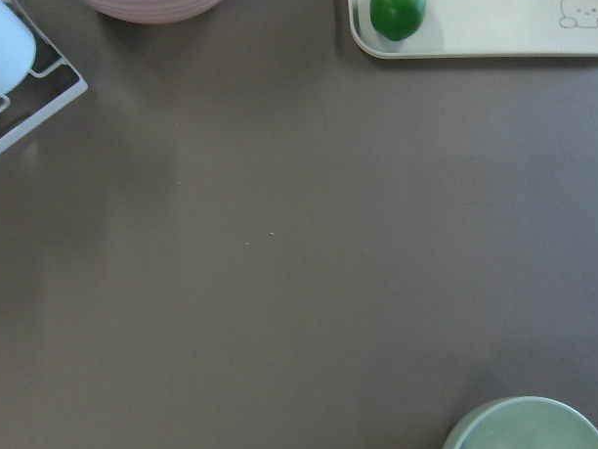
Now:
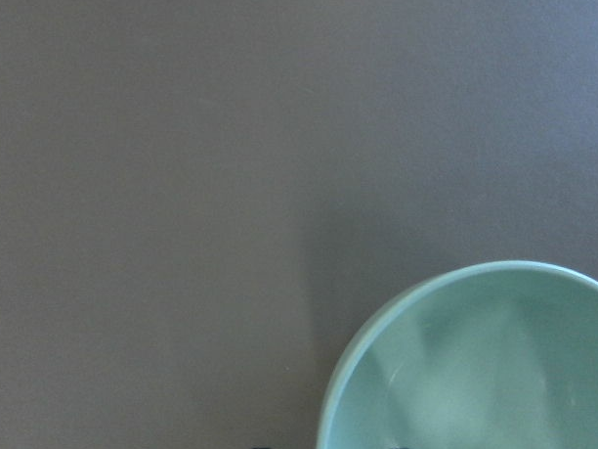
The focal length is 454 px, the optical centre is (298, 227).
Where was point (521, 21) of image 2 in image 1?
[539, 242]
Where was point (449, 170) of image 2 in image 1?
[481, 331]
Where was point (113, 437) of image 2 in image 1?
out of view
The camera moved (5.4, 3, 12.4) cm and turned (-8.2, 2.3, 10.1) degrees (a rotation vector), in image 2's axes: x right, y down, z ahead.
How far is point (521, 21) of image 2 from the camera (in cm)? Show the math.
In image 1: (539, 242)
Lens distortion: small
With the camera's turn undone = (539, 242) rotated by (8.2, -2.3, -10.1) degrees = (512, 137)
Parallax in y = 137 - 21 = 116 px
Pixels from centre = 137 - 227 = -90 px
Depth = (focal length × move down - pixels from centre × move ahead) / parallax = (454 × 3 - (-90) × 12.4) / 116 = (1362 - (-1116)) / 116 = 2478 / 116 = 21.4 cm
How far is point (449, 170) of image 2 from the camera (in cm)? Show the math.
In image 1: (481, 331)
Lens distortion: small
With the camera's turn undone = (481, 331) rotated by (8.2, -2.3, -10.1) degrees = (467, 233)
Parallax in y = 233 - 170 = 63 px
Pixels from centre = 233 - 227 = 6 px
Depth = (focal length × move down - pixels from centre × move ahead) / parallax = (454 × 3 - 6 × 12.4) / 63 = (1362 - 74.4) / 63 = 1287.6 / 63 = 20.4 cm
